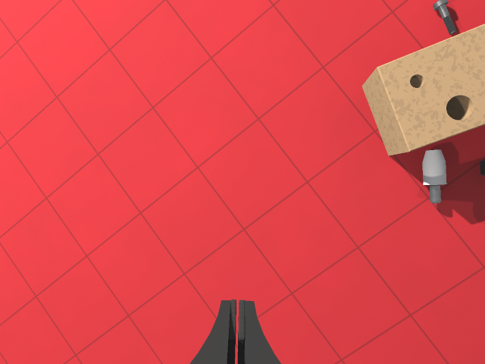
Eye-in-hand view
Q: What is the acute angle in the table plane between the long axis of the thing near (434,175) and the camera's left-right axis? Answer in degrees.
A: 87
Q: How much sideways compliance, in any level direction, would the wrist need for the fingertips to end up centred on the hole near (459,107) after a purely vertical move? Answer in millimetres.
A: 134
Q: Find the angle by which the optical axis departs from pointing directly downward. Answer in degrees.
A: 9
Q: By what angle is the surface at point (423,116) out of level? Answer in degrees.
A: 0
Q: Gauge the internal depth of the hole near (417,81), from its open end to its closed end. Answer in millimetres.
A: 6
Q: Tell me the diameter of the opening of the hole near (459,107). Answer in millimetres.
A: 12
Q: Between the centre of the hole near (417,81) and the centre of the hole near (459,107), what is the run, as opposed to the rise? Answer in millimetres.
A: 24
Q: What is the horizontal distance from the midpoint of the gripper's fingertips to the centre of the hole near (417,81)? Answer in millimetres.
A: 130
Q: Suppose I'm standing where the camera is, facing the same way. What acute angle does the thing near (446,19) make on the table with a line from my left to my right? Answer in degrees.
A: 68
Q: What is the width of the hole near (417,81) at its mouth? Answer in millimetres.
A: 7
